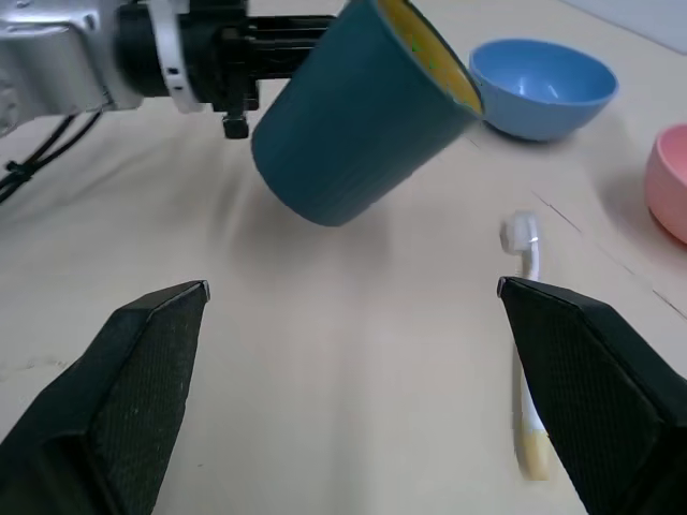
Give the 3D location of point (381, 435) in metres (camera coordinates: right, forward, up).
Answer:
(0.023, 0.221, -0.094)

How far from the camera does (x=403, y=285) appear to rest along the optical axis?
0.931 ft

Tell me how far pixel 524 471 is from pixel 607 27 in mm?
673

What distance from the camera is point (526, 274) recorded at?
289 millimetres

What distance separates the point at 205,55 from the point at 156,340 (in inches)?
7.42

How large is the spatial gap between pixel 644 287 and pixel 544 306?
0.27 metres

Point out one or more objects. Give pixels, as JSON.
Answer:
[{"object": "white toothbrush", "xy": [530, 416]}]

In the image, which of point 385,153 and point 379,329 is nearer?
point 385,153

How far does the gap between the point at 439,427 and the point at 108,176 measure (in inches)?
12.43

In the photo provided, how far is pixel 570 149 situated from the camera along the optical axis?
0.39 m

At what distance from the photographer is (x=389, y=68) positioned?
0.16 meters

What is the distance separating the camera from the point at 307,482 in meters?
0.20

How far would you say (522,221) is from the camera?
32.4 centimetres

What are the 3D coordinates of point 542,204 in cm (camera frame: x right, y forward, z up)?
(16.7, 34.2, 4.2)

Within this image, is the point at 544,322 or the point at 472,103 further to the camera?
the point at 472,103

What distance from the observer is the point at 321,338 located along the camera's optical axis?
0.845 ft

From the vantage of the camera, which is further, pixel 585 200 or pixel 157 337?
pixel 585 200

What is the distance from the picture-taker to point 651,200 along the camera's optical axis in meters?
0.31
